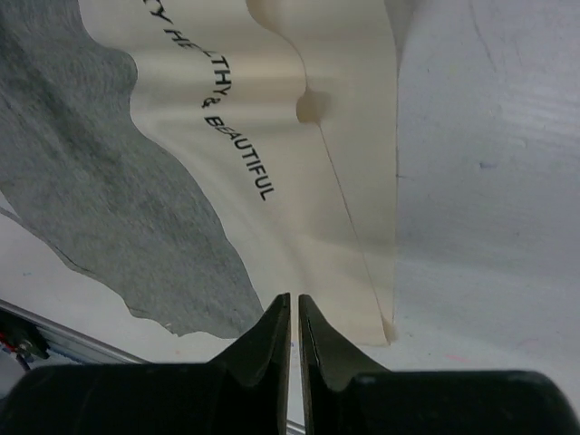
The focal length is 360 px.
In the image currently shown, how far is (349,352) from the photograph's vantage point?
79 mm

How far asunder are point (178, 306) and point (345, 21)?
0.759 feet

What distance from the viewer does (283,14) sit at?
112 millimetres

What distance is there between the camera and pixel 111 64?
0.14 metres

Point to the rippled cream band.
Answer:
(299, 181)

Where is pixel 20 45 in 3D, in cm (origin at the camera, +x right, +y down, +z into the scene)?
(-12.3, -7.9, 15.6)

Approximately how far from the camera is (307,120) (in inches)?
5.22

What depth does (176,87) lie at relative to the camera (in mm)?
142

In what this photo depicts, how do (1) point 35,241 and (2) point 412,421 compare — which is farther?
(1) point 35,241

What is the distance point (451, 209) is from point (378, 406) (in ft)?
0.40

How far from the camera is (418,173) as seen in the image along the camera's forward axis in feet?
0.43

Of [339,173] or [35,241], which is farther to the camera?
[35,241]

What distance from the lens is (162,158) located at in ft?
0.55

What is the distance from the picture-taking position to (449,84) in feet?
0.36

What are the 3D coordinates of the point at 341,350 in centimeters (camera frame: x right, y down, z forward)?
(1.0, 2.9, 8.1)

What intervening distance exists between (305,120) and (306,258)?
0.241ft

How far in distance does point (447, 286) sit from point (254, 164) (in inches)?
4.08

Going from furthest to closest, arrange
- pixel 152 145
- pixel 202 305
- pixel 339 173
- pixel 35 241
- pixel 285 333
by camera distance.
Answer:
pixel 35 241 → pixel 202 305 → pixel 152 145 → pixel 339 173 → pixel 285 333
